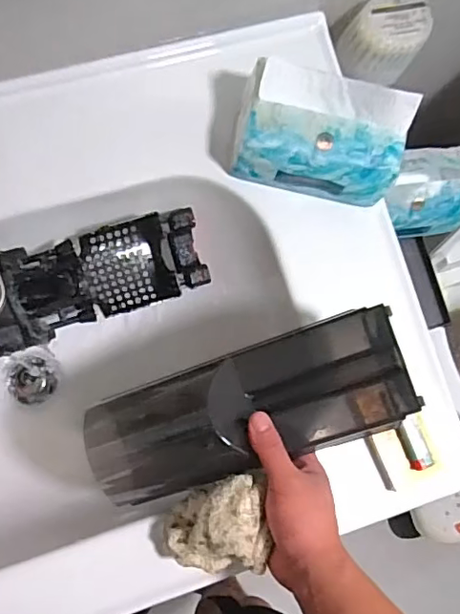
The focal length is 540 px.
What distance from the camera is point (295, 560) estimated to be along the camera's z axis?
1.314 feet

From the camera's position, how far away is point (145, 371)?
2.117ft

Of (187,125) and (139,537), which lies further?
(187,125)

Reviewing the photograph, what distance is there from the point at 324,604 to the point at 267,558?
0.222ft

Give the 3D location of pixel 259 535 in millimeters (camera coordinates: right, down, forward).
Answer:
(24, 187, 422)

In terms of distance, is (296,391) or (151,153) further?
(151,153)

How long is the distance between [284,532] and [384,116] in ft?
1.22

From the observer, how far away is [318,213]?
612 mm

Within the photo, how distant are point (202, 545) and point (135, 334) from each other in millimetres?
288

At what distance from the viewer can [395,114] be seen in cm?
53.4

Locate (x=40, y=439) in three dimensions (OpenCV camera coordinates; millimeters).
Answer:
(-225, 157, 605)

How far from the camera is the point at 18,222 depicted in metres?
0.57

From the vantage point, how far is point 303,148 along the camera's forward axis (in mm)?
530

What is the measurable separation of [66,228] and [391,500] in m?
0.44

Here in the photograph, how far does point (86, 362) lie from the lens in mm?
635

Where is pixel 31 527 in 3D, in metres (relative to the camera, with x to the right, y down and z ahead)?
(-0.225, 0.250, 0.563)

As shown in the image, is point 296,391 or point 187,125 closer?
point 296,391

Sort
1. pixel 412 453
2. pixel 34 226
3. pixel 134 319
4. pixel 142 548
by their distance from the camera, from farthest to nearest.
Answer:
pixel 134 319 → pixel 34 226 → pixel 412 453 → pixel 142 548

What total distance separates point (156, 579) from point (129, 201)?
0.40 m

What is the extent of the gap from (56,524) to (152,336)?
0.807 feet

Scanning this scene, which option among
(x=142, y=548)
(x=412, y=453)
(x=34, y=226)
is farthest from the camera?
(x=34, y=226)

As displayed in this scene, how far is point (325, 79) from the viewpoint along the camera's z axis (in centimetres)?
54.1

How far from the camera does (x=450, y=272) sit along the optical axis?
3.825 ft
